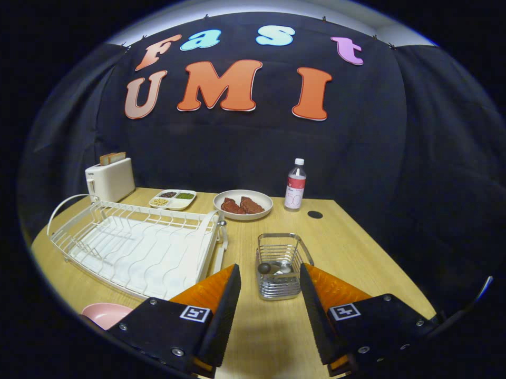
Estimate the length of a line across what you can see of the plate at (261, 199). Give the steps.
Actual size ≈ 19.6 cm
Opposite edges: (214, 205), (272, 205)
Size in pixels = 272 - 214 = 58 px
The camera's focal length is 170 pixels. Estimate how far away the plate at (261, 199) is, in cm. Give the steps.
Depth = focal length × actual size / size in pixels = 170 × 19.6 / 58 = 57.4 cm
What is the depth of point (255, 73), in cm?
52.4
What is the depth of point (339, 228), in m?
0.484
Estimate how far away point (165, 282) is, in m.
0.217
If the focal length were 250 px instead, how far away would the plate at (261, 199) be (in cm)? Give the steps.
Depth = focal length × actual size / size in pixels = 250 × 19.6 / 58 = 84.5 cm
